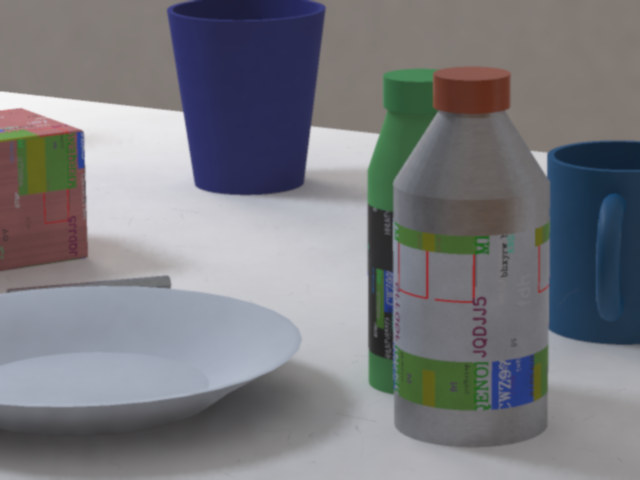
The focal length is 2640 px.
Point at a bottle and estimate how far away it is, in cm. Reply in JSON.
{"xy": [471, 272], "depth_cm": 101.0}
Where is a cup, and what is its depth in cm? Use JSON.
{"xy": [247, 90], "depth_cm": 143.4}
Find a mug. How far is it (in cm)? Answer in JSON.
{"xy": [595, 241], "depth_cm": 115.5}
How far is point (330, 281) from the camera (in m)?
1.274
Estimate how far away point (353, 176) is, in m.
1.500
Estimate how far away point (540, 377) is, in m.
1.035
